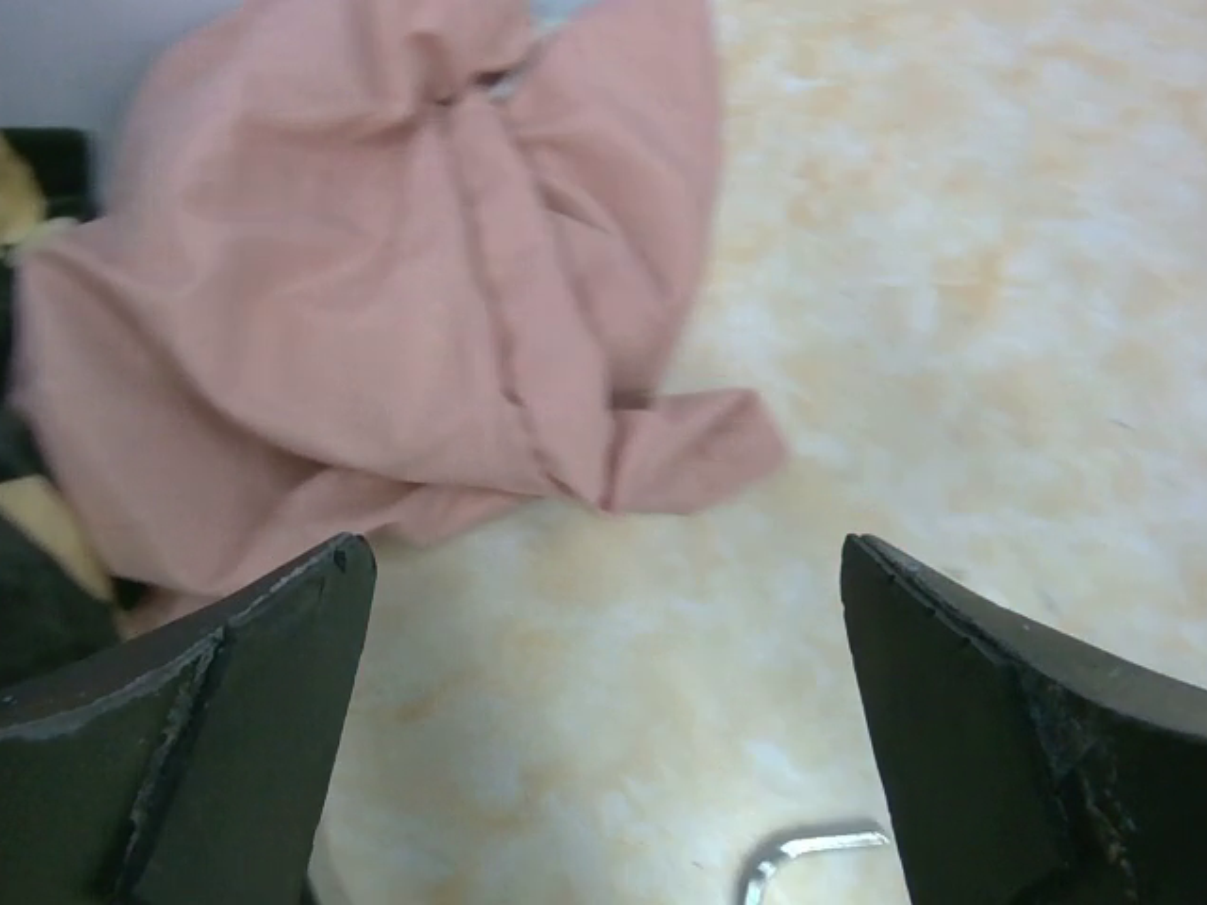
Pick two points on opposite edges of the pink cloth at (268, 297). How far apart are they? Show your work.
Real size: about 29.2 cm
Opposite edges: (19, 340), (709, 223)
Size in the image = sqrt((709 - 19)^2 + (340 - 223)^2) = 700 px
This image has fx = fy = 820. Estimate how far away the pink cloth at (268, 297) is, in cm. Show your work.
Depth = focal length * real size / size in the image = 820 * 29.2 / 700 = 34.2 cm
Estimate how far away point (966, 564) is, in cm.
34.8
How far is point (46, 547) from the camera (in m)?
0.273
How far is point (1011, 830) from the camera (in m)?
0.086
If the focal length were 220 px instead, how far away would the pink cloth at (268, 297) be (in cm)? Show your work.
Depth = focal length * real size / size in the image = 220 * 29.2 / 700 = 9.2 cm
